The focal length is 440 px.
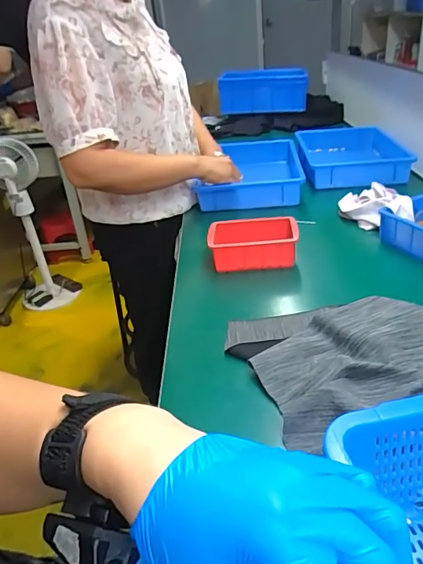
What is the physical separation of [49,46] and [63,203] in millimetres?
1895

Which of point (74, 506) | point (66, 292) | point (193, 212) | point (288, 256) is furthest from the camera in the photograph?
point (66, 292)

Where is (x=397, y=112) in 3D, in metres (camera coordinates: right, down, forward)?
(0.624, -0.568, 1.439)

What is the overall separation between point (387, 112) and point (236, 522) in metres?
1.580

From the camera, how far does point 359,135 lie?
48.37 inches

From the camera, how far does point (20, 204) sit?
78.49 inches

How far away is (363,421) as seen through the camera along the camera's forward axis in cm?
32.5

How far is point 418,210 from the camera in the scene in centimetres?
78.6

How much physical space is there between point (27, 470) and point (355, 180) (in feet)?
3.034

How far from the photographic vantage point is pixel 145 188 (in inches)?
34.59

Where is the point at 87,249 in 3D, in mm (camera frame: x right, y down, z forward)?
(-699, -188, 2576)

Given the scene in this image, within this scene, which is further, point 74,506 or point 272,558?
point 74,506

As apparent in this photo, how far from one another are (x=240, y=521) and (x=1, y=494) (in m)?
0.203

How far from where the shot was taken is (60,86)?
778 millimetres

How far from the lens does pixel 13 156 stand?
189.4 cm

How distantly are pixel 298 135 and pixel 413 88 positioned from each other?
1.307 ft

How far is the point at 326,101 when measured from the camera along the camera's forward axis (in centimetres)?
170.2

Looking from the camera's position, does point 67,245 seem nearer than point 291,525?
No

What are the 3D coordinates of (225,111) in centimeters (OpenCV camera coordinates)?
(5.7, -64.0, 166.5)

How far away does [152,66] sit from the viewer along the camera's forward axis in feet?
2.869

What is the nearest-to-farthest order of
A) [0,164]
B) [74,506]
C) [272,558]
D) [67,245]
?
[272,558]
[74,506]
[0,164]
[67,245]

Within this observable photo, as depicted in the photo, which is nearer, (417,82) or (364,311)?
(364,311)

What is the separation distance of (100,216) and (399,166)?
2.204ft
